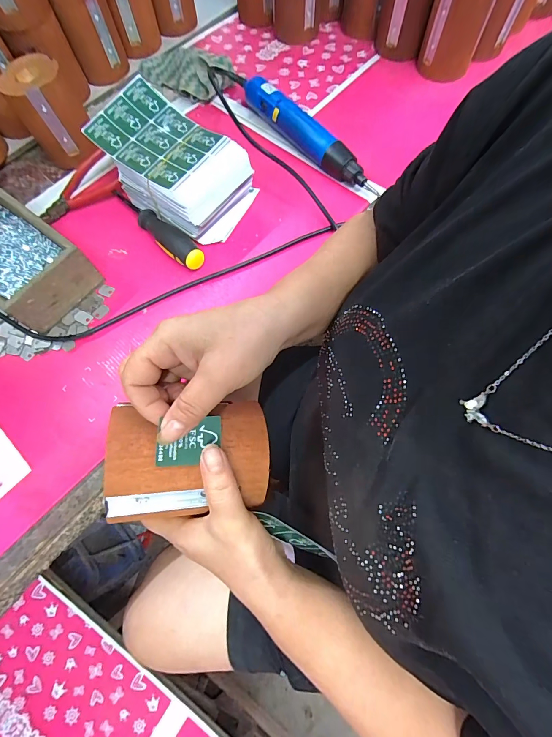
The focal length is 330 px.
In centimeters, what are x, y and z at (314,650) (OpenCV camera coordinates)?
(2.4, 17.3, 20.5)

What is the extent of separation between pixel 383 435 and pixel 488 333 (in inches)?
2.97

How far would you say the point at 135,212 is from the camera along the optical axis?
0.451 m

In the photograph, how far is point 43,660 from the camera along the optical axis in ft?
1.593

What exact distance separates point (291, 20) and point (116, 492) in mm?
768

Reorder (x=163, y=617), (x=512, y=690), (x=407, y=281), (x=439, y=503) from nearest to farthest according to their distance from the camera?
(x=512, y=690), (x=439, y=503), (x=407, y=281), (x=163, y=617)

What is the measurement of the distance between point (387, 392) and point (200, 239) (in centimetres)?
34.1

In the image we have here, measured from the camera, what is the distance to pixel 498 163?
16.6 cm

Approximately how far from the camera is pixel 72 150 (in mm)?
474

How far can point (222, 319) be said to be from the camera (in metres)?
0.196

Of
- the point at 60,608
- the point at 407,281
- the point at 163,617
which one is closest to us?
the point at 407,281

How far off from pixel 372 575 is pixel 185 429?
0.129 m

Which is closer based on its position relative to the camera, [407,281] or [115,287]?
[407,281]

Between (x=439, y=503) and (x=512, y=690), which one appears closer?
(x=512, y=690)

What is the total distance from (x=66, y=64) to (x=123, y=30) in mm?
115

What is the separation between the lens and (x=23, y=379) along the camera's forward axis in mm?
384

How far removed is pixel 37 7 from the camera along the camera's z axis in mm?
434

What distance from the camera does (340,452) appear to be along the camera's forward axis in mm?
214

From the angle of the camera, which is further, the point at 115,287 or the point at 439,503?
the point at 115,287

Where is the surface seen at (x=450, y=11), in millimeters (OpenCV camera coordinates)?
(236, -483, 452)

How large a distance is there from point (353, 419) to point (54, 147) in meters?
0.564

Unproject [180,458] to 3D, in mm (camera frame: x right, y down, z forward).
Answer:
(-59, 56, 206)

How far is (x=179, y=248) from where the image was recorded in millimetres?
402
